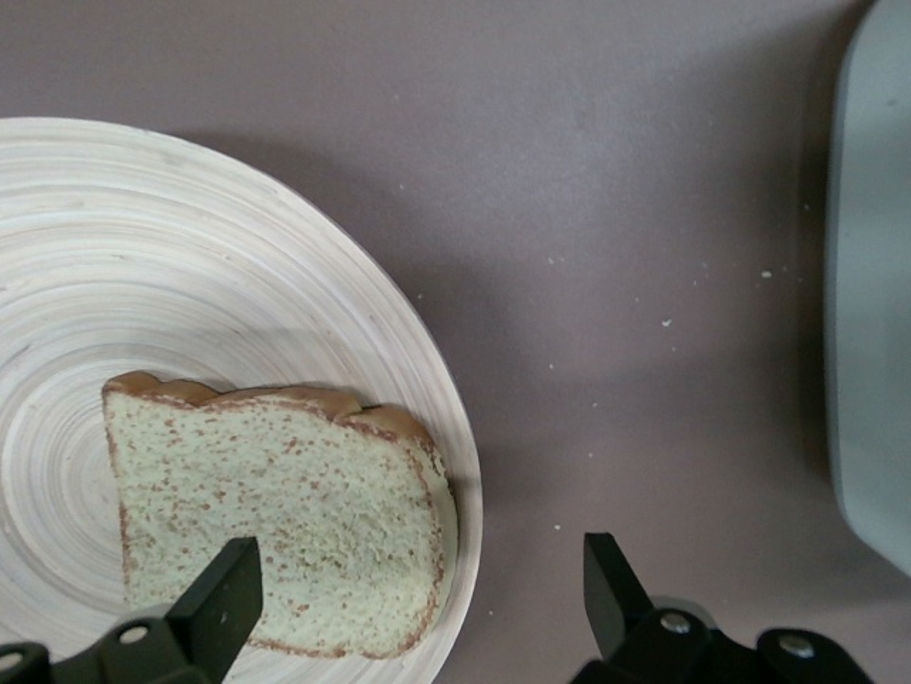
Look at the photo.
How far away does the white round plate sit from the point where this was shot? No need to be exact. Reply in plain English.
21 cm from the camera.

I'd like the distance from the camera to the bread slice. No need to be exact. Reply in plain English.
Close to 21 cm.

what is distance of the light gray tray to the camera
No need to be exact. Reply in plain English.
Maybe 20 cm.

